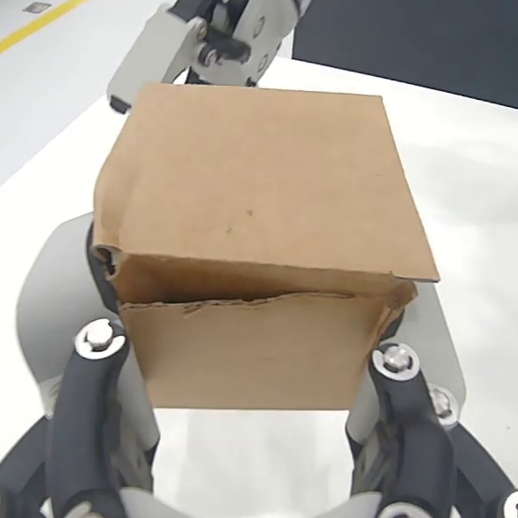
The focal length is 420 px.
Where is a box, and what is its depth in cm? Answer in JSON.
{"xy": [261, 234], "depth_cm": 10.2}
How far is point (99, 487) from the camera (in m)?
0.067
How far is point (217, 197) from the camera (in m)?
0.110
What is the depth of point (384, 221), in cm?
10.7
